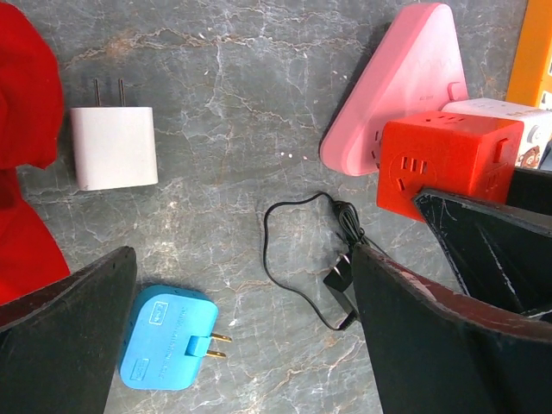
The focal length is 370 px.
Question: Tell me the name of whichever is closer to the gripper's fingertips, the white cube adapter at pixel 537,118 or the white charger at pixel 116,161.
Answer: The white charger

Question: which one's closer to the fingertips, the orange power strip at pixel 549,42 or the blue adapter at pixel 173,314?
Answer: The blue adapter

